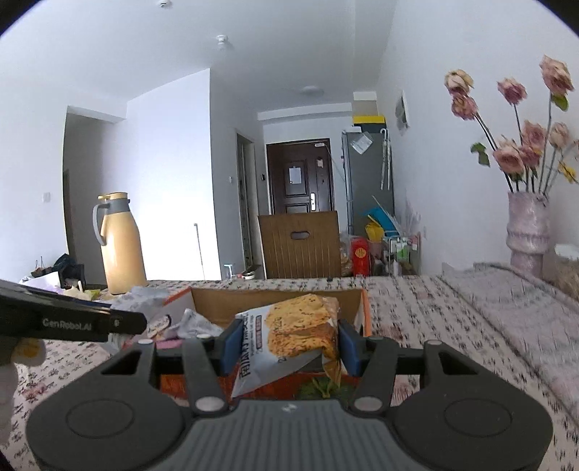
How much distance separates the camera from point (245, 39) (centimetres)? Around 195.6 cm
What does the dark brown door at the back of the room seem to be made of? Wood.
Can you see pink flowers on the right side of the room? Yes, in a tall vase.
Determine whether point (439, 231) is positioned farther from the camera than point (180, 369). Yes
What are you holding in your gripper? A crinkly, shiny gold-and-white packet.
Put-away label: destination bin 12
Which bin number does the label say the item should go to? Bin 12.
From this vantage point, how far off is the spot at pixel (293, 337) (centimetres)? Around 12.2 cm
